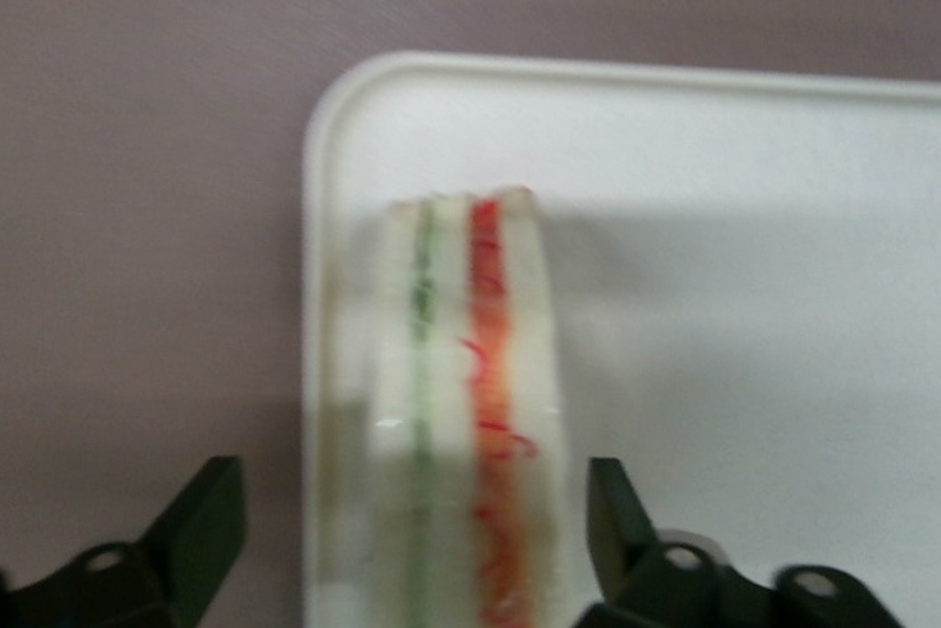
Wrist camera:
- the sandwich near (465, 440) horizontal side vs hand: Right
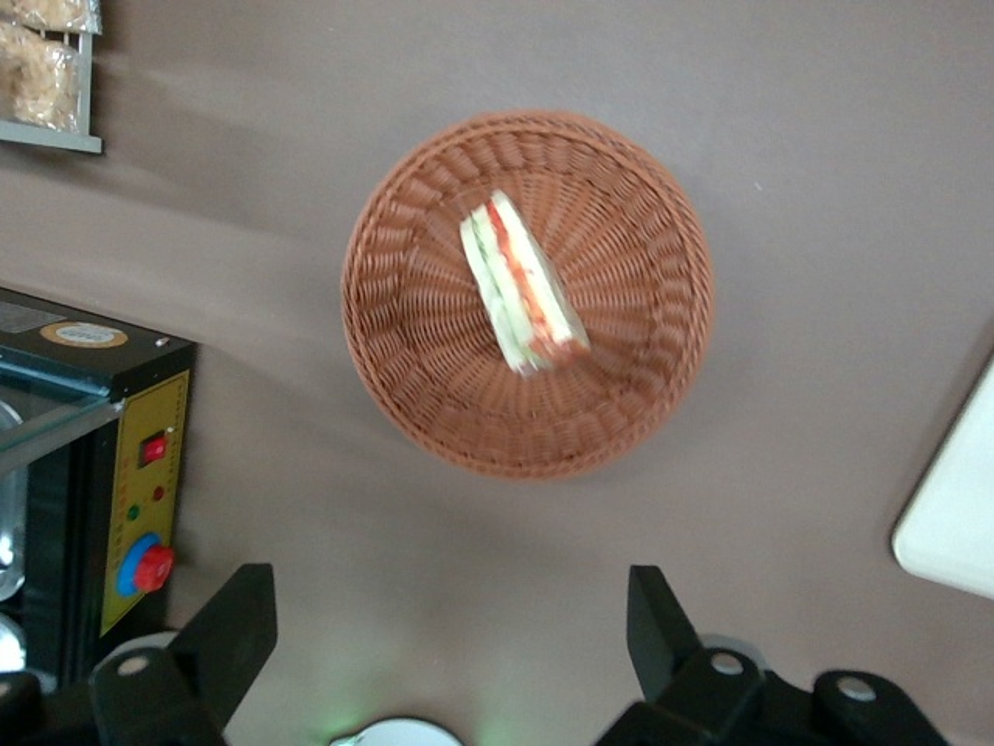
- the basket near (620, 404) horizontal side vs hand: Right
